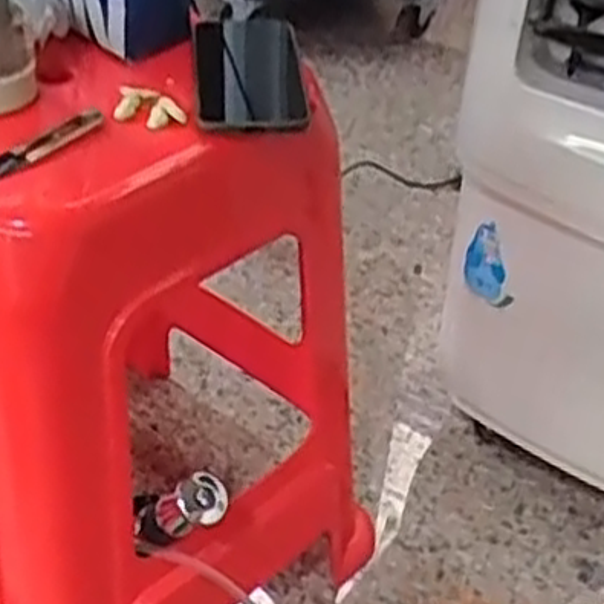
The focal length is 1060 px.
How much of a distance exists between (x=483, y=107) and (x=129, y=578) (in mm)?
478

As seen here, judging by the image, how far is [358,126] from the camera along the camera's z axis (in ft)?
5.455

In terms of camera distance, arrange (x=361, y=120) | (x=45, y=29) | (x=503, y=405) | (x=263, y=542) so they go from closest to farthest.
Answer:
(x=45, y=29)
(x=263, y=542)
(x=503, y=405)
(x=361, y=120)

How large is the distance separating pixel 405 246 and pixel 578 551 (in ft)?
1.755

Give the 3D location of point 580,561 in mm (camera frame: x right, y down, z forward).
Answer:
(275, 257, 1054)

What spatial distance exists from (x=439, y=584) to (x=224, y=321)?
0.334 meters

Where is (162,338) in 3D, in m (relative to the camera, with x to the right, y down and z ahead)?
(-0.152, 0.040, 1.147)

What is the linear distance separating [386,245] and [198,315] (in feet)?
1.519

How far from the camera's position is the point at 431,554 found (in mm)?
1049

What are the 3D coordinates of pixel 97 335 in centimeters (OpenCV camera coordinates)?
(-12.7, 2.1, 65.0)

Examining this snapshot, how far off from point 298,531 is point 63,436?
0.293 m

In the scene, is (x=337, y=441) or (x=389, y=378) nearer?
(x=337, y=441)

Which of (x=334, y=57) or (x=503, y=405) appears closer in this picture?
(x=503, y=405)

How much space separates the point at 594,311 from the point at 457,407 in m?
0.273

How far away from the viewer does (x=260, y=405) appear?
3.934ft

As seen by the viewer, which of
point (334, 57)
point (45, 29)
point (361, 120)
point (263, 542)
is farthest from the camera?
point (334, 57)

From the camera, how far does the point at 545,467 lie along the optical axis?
1.138 metres

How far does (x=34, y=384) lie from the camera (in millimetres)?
654

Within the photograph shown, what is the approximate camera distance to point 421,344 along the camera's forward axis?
51.98 inches

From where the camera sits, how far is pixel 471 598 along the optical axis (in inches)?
39.93

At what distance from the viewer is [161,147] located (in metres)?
0.684

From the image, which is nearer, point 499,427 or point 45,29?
point 45,29

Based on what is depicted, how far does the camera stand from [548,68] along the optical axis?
0.881m
